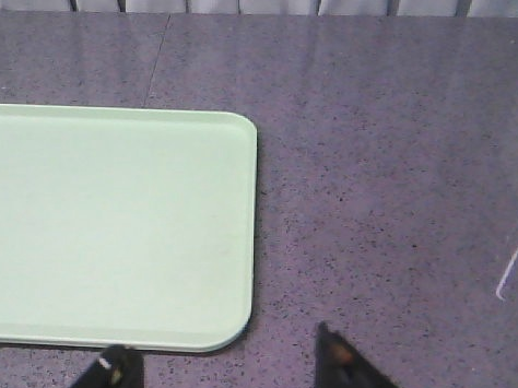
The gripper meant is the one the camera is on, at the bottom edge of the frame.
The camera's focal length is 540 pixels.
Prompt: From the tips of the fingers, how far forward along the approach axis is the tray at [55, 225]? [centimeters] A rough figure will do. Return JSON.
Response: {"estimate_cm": 29}

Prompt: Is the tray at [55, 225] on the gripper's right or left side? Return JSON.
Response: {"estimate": "left"}

